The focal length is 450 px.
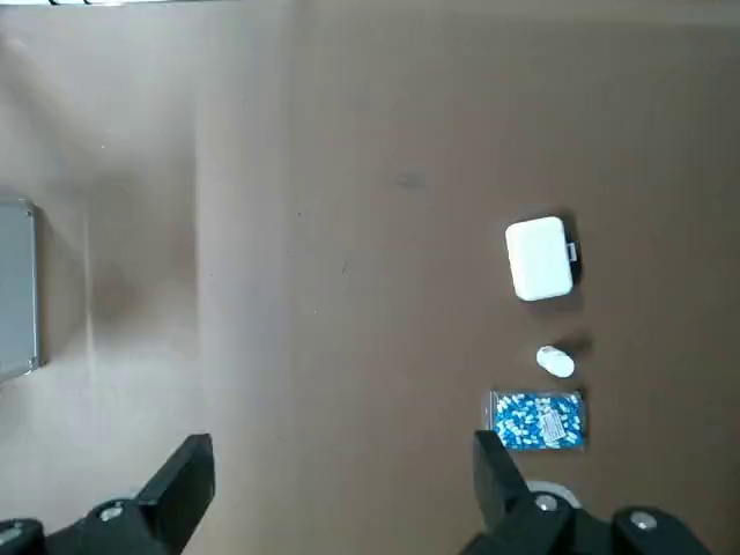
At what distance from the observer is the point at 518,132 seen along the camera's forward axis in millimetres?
633

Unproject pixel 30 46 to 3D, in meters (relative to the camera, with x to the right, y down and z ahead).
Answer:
(-0.484, -0.331, 0.633)

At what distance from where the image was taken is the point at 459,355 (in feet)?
2.132

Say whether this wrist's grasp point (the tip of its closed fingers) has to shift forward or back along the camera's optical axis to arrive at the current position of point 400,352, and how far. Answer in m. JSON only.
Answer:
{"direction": "forward", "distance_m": 0.495}

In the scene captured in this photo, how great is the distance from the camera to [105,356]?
656mm

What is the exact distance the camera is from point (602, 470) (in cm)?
65.6

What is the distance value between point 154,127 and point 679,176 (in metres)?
0.753

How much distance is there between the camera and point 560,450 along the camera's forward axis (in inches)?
25.78

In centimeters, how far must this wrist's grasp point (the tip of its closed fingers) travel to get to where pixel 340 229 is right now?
50.4

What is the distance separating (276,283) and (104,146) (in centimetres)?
31.7

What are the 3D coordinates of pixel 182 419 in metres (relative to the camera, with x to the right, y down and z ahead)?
(-0.280, 0.207, 0.659)

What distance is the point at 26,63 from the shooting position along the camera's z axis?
63.4 centimetres

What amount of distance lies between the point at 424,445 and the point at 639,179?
19.41 inches

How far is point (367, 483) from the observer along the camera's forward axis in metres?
0.661

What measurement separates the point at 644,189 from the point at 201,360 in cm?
68.5

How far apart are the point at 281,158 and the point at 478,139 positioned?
0.281 metres

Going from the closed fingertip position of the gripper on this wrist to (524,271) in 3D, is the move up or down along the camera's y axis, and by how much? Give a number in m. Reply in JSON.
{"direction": "up", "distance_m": 0.066}

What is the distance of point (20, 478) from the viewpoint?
66.7 cm

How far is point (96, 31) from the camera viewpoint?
2.070ft

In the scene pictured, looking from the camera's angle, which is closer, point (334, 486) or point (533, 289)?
point (533, 289)

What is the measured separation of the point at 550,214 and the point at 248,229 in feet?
1.425

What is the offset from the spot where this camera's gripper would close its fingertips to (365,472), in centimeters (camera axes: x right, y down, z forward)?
(0.0, 23.1, 50.4)

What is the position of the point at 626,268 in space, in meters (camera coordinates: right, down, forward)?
(0.367, -0.015, 0.641)
